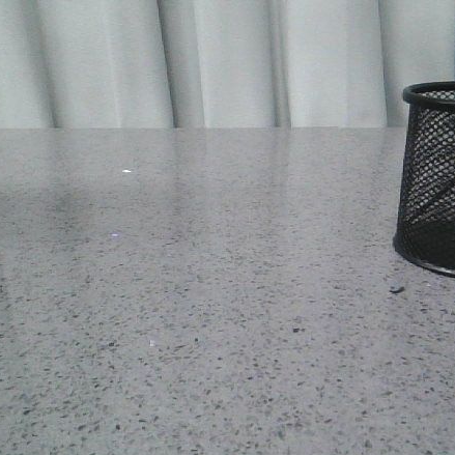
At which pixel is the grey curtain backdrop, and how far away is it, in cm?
(4, 63), 63.7 cm
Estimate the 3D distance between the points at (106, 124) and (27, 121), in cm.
9.9
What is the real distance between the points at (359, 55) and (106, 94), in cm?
34.2
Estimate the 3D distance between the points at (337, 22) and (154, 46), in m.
0.23
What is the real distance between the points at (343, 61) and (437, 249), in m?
0.42
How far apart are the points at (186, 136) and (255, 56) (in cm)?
15.1
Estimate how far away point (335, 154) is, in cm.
68.1
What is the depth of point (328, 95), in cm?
65.7
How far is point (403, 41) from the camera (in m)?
0.68
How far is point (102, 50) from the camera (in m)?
0.68
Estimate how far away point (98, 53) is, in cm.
68.2
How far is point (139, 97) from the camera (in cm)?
65.5
